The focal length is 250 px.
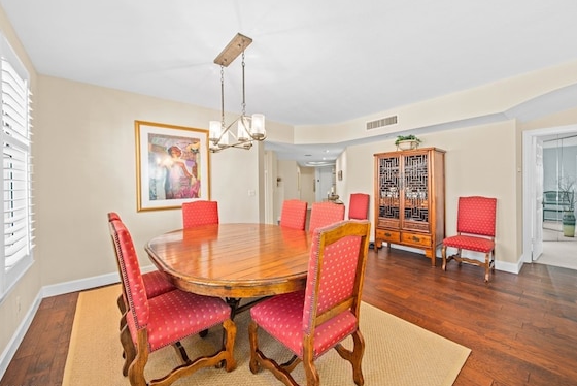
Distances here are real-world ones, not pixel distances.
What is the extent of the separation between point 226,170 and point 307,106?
1.70 metres

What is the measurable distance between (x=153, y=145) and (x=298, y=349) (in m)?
3.26

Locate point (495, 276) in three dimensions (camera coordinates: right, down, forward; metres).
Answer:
(2.76, 1.10, 3.32)

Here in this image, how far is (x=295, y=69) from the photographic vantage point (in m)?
2.69

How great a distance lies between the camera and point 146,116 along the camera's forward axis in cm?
349

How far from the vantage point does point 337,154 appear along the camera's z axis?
22.7ft

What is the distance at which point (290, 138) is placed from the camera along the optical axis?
5.17 meters

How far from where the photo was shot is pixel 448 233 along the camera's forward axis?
407 centimetres

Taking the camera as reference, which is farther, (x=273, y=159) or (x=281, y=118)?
(x=273, y=159)

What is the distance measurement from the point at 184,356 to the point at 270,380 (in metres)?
0.58

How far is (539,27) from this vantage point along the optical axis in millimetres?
1908

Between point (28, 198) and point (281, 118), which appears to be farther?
point (281, 118)

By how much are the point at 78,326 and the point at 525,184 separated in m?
5.55

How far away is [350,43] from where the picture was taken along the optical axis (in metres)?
2.19

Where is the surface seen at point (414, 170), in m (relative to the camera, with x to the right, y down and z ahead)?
(2.03, -0.36, 3.95)

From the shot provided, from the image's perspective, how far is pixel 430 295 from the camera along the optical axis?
2.80 metres

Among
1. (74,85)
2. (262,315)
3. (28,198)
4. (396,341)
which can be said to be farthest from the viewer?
(74,85)

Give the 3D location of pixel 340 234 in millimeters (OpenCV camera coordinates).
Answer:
(272, 212, 1305)

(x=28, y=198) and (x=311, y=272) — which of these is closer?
(x=311, y=272)

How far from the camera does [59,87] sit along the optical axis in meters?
2.91

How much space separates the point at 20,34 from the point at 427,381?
4023 mm

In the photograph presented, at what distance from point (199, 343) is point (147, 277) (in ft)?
2.24

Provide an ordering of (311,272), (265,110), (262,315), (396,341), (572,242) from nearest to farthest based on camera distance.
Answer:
(311,272), (262,315), (396,341), (265,110), (572,242)
